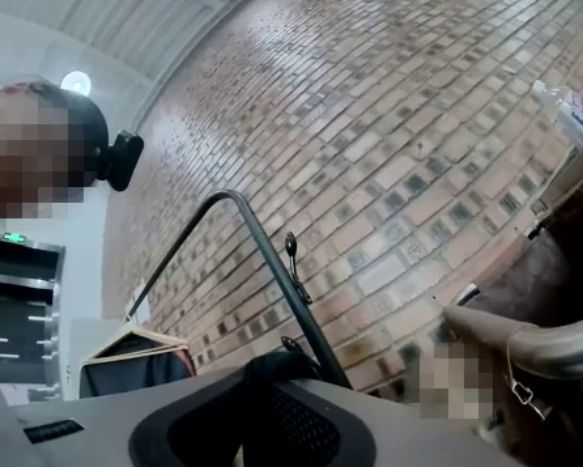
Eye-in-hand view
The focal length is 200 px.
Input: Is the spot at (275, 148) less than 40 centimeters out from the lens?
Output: No.
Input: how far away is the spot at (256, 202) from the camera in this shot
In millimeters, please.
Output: It's about 712 millimeters away.
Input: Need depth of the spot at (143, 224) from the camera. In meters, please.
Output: Approximately 1.307 meters.
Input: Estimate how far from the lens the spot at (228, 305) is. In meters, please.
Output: It's roughly 0.649 meters from the lens.
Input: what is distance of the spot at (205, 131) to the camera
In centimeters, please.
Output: Maybe 111.8 centimeters.
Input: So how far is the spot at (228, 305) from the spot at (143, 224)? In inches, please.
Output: The distance is about 46.9 inches.
